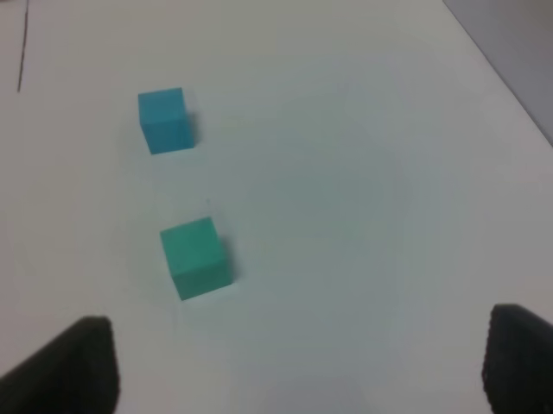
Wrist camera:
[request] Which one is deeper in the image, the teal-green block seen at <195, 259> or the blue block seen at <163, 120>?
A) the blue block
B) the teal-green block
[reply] A
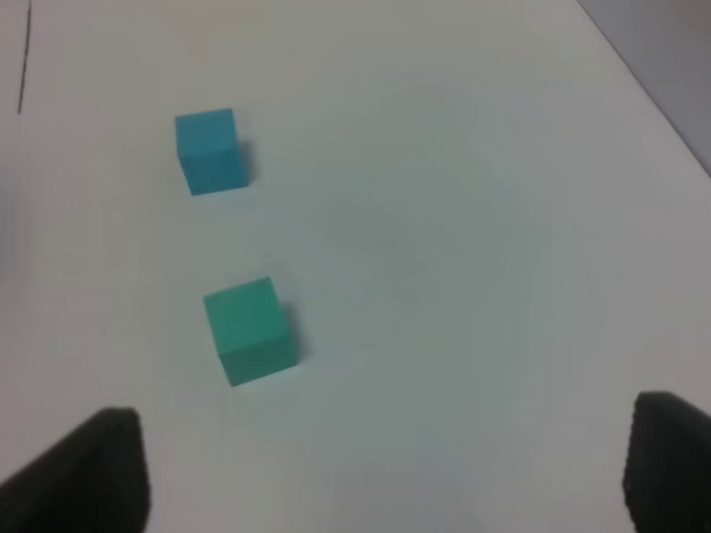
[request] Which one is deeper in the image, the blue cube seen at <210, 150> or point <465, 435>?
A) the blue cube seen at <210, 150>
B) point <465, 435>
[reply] A
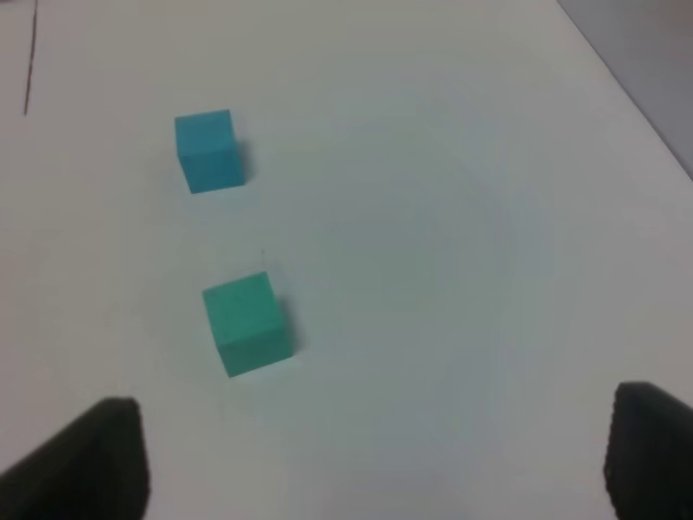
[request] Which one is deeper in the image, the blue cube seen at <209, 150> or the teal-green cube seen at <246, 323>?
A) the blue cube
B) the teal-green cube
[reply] A
